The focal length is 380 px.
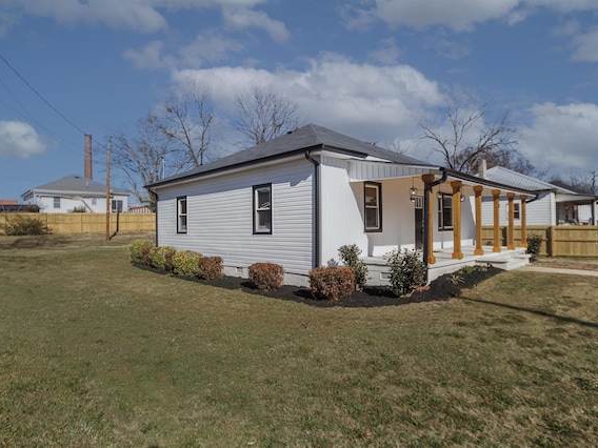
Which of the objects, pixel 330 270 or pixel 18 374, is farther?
pixel 330 270

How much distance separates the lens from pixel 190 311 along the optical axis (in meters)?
7.00

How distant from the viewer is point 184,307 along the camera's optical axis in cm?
738

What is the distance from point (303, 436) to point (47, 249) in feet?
75.0

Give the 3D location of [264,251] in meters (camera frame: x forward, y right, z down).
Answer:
(10.27, -0.92, 0.75)

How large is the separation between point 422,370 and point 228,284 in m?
6.80

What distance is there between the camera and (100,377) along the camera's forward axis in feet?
12.7

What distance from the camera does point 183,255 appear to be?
12.0m

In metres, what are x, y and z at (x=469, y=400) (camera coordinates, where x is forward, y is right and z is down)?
(3.37, 1.50, 1.56)

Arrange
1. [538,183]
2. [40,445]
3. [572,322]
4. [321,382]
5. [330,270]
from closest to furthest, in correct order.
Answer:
1. [40,445]
2. [321,382]
3. [572,322]
4. [330,270]
5. [538,183]

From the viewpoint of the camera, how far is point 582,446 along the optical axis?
268cm

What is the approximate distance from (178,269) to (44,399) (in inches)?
345

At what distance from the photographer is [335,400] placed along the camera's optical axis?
11.1 feet

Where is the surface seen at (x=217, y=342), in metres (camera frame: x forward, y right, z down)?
(5.10, -1.09, 1.58)

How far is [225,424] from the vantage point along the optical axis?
2955 mm

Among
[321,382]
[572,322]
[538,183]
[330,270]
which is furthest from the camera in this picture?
[538,183]

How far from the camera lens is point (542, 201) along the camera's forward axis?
2252 centimetres

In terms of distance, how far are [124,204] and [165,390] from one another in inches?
1627

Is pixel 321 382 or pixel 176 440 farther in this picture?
pixel 321 382

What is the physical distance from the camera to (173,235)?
14.7 meters

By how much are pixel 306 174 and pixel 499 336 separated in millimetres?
5321

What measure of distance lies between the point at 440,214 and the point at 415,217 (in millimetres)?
1758

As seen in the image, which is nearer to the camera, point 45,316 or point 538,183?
point 45,316
